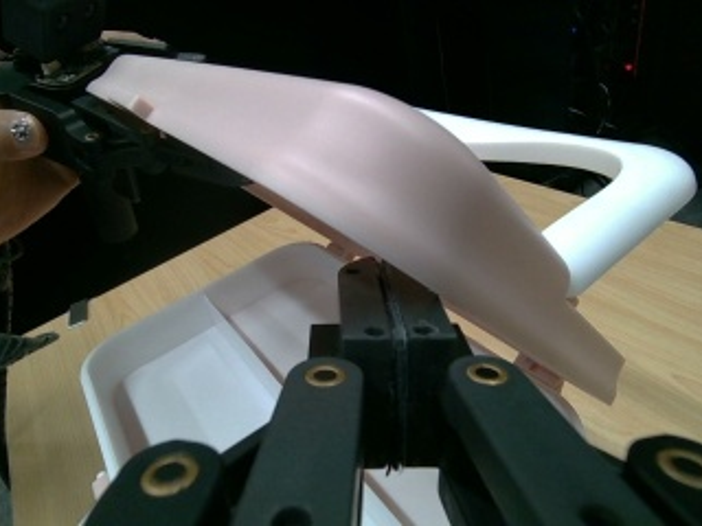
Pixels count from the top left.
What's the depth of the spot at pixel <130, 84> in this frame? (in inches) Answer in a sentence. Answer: The spot at pixel <130, 84> has a depth from the camera of 7.4 inches.
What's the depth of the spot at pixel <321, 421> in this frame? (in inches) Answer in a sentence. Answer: The spot at pixel <321, 421> has a depth from the camera of 2.4 inches.
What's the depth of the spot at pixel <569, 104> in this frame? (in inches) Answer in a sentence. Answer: The spot at pixel <569, 104> has a depth from the camera of 60.9 inches.
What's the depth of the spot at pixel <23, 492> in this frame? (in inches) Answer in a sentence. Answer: The spot at pixel <23, 492> has a depth from the camera of 14.1 inches.
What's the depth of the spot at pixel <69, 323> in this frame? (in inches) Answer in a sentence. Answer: The spot at pixel <69, 323> has a depth from the camera of 21.1 inches.
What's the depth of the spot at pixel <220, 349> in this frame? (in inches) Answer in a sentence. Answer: The spot at pixel <220, 349> has a depth from the camera of 11.2 inches.
